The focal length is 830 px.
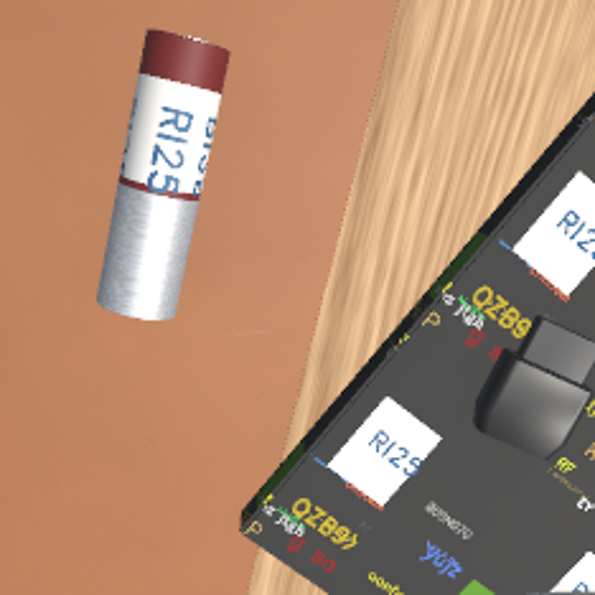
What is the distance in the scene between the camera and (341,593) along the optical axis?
23.9 centimetres

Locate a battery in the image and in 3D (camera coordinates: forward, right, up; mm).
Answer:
(161, 174), at (207, -33, 30)

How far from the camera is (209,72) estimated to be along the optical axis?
0.673ft

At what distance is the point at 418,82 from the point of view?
0.22 metres

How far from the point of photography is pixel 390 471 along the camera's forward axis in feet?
0.76

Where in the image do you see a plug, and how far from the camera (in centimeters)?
[537, 390], 21.7 centimeters

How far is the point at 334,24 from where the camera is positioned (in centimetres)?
22.1

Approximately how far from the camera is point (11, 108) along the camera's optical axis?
0.733 ft
